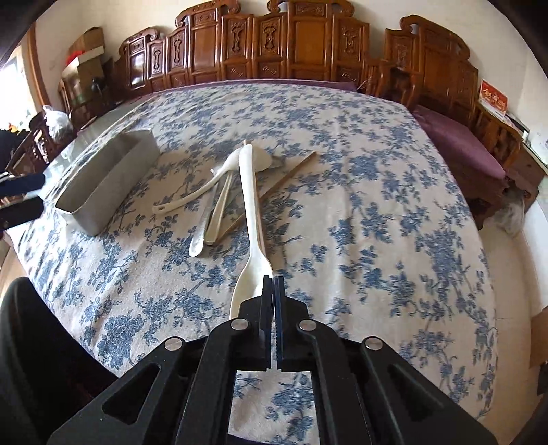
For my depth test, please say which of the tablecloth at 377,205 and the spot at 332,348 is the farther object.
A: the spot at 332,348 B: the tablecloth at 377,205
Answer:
B
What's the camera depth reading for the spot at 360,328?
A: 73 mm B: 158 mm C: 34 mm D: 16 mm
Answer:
B
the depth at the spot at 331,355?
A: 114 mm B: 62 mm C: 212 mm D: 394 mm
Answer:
B
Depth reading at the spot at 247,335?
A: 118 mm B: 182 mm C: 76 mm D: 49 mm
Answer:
C
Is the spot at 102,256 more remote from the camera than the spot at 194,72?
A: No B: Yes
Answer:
A
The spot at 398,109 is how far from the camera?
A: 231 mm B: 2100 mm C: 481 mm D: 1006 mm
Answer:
C
